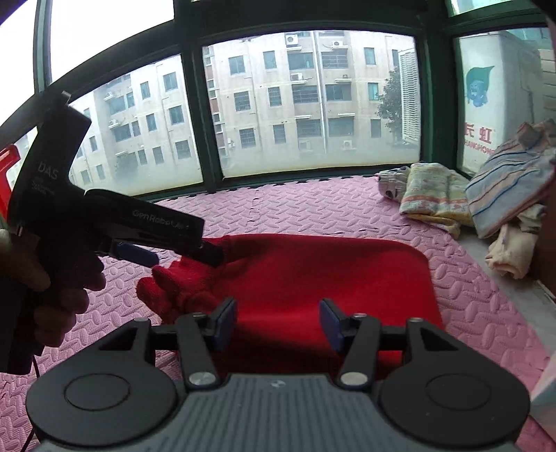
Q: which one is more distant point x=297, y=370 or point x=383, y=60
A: point x=383, y=60
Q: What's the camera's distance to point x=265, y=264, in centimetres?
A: 22.9
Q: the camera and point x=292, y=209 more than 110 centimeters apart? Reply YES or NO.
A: NO
